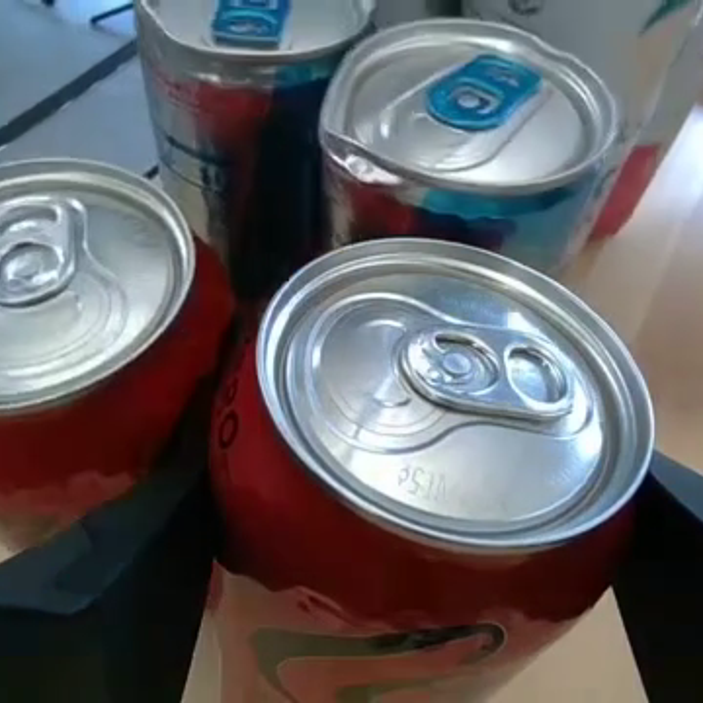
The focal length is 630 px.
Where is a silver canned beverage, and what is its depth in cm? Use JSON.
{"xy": [469, 116], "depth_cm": 11.5}
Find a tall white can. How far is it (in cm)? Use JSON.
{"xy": [625, 36], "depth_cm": 15.0}
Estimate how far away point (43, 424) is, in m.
0.088
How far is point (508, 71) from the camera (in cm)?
12.2
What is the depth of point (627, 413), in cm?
8.4
